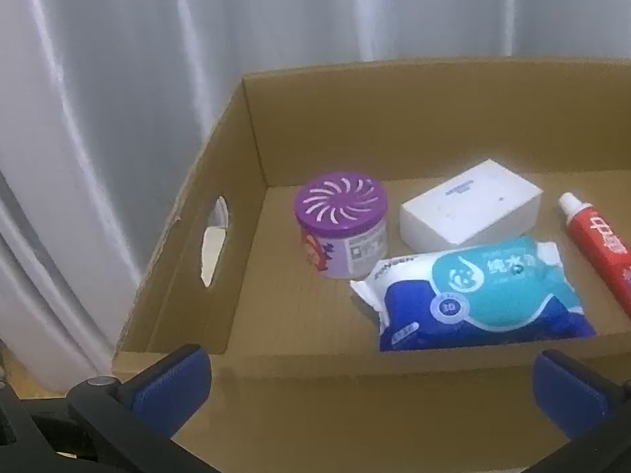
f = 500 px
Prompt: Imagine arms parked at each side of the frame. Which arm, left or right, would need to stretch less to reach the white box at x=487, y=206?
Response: right

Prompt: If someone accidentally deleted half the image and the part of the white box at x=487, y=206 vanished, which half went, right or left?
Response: right

